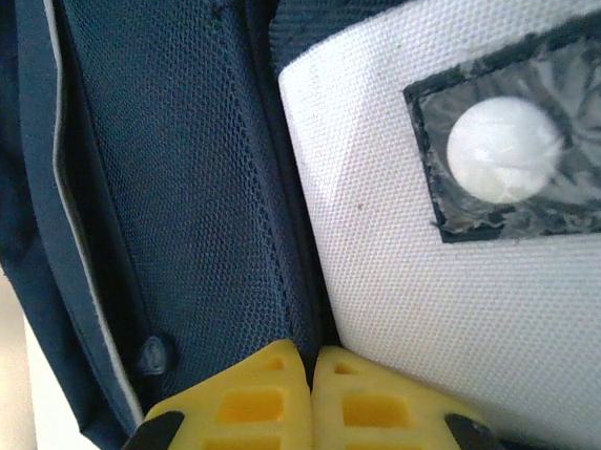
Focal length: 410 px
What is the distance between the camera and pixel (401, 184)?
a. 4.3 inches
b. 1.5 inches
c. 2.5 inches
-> c.
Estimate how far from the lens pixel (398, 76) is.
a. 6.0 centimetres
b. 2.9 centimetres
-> a.
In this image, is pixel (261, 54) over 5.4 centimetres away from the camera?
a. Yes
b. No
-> a.
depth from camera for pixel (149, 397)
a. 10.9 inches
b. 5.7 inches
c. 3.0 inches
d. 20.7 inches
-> b.
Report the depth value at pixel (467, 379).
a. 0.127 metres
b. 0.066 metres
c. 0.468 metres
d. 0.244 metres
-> b.
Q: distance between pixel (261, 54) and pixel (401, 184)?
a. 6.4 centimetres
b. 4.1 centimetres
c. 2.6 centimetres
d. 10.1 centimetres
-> b.
